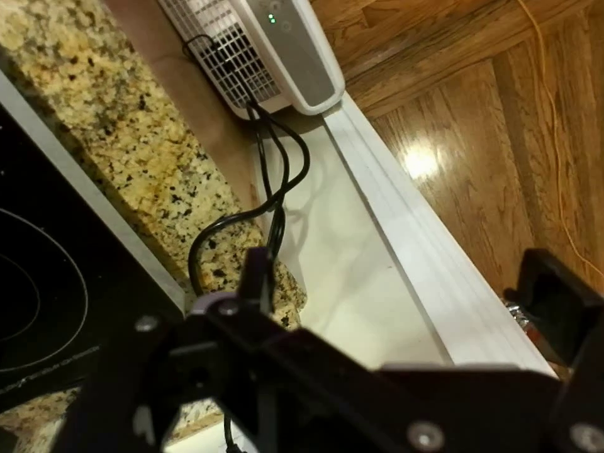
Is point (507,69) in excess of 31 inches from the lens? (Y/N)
Y

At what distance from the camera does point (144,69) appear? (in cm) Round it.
41 centimetres

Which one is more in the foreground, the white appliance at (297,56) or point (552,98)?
The white appliance at (297,56)

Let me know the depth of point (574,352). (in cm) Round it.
13 centimetres

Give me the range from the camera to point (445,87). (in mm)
1483 millimetres

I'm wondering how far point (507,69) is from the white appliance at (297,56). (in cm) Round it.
92 centimetres

